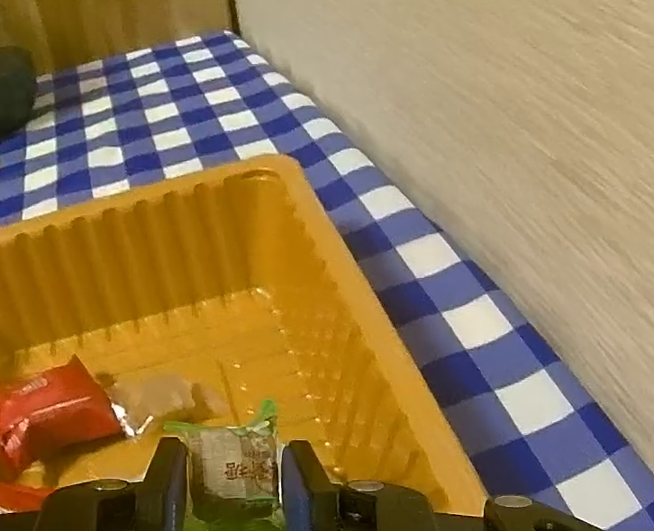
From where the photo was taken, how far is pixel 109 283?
13.50 inches

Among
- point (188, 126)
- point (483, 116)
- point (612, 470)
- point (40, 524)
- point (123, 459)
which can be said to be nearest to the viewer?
point (40, 524)

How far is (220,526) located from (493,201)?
0.25 metres

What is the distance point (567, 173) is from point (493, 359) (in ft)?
0.31

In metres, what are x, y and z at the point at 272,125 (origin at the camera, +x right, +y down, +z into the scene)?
(-0.041, -0.108, 0.512)

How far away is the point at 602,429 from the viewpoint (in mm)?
272

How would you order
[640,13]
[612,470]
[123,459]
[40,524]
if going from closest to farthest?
[40,524], [640,13], [612,470], [123,459]

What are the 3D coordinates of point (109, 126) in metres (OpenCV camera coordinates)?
(-0.184, -0.121, 0.550)

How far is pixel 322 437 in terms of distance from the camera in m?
0.28

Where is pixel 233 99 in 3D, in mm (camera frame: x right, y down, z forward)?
(-77, -142, 559)

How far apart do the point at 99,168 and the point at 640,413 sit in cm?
40.9

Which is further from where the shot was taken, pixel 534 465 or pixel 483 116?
pixel 483 116

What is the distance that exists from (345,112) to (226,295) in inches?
7.88

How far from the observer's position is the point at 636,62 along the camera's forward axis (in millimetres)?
210

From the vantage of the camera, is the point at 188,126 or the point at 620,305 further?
the point at 188,126

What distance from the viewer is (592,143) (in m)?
0.25

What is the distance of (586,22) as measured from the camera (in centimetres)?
22.7

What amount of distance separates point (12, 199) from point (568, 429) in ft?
1.37

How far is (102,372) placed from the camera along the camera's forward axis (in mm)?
327

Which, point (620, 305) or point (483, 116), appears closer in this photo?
point (620, 305)

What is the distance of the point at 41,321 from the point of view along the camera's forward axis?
13.37 inches

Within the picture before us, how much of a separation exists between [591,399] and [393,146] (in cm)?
21.8

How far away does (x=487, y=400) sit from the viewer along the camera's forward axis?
29.3 cm
